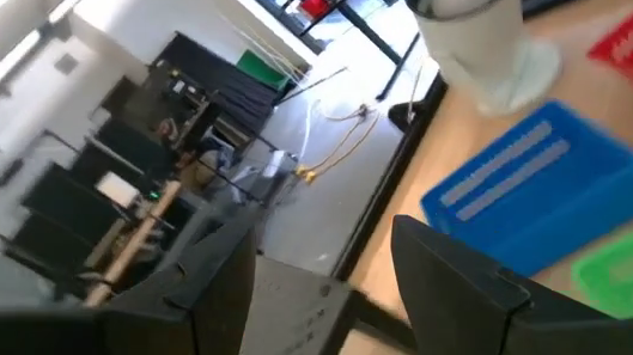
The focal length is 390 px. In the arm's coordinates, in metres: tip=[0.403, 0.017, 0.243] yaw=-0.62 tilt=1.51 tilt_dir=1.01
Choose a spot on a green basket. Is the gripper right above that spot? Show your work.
Green basket: pixel (620, 275)
Where the gripper would land: below the picture
Offset right in the picture: about 0.069 m
Offset up in the picture: about 0.095 m
Picture right, in the arm's axes = (cos(yaw), sin(yaw)) = (cos(-0.62), sin(-0.62)) = (0.814, -0.581)
Picture up, in the arm's axes = (-sin(yaw), cos(yaw)) = (0.581, 0.814)
Move = offset right * picture right + offset up * picture up = 0.069 * (0.814, -0.581) + 0.095 * (0.581, 0.814) = (0.111, 0.037) m
New position = tip + move = (0.403, 0.017) + (0.111, 0.037) = (0.514, 0.054) m
Length of the move = sqrt(0.111^2 + 0.037^2) = 0.117 m
Lined up (within 0.02 m)? 0.117 >= 0.02, so no
